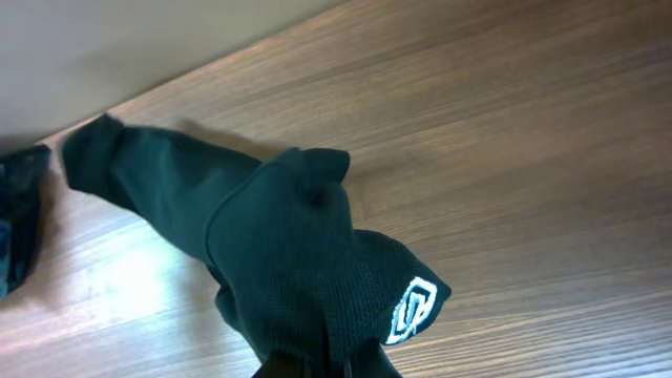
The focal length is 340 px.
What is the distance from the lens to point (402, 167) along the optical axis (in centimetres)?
46.5

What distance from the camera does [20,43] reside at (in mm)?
451

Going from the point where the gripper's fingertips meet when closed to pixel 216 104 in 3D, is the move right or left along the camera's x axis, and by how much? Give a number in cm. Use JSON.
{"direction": "left", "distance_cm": 19.4}

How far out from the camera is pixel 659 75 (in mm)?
404

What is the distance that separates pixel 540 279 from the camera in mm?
395

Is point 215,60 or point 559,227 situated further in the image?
point 215,60

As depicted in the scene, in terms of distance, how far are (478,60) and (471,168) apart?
0.154m

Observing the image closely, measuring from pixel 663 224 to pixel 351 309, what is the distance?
0.464 metres

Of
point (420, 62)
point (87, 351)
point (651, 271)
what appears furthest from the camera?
point (87, 351)

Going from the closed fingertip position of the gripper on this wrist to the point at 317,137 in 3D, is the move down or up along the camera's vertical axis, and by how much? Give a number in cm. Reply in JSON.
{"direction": "up", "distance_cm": 11.1}

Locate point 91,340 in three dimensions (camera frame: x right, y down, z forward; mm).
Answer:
(-388, 246, 543)

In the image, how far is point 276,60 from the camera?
1.817ft

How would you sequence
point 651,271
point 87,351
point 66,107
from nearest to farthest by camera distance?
point 651,271 → point 87,351 → point 66,107

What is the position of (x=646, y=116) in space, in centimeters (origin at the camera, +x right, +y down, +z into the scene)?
(37.1, -8.5, 39.9)

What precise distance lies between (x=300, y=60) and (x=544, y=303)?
473 mm

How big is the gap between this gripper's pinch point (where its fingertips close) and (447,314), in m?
0.368

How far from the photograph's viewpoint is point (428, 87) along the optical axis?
0.477 m

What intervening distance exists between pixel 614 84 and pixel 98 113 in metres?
0.823

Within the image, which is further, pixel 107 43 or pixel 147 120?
pixel 147 120

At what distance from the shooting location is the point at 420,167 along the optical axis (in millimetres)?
458

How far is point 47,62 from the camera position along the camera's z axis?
491 mm

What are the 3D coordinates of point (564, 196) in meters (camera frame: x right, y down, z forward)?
(0.278, 0.011, 0.405)

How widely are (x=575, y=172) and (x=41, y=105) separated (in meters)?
0.817

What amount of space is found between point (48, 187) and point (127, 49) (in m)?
0.331

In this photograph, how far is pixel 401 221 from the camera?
0.451m

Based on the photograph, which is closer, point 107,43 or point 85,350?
point 107,43

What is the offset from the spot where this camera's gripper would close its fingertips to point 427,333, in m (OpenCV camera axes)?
(0.117, 0.143, 0.320)
